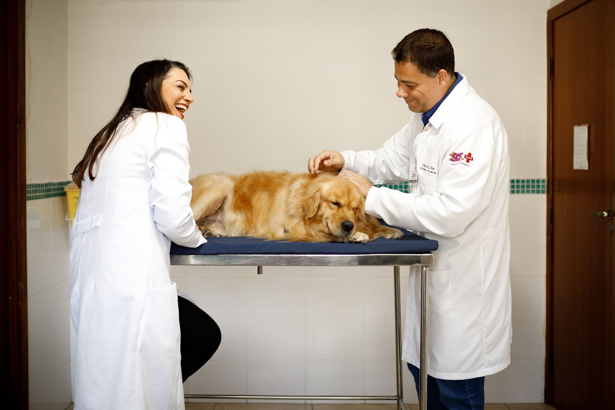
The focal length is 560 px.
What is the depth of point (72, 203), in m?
3.658
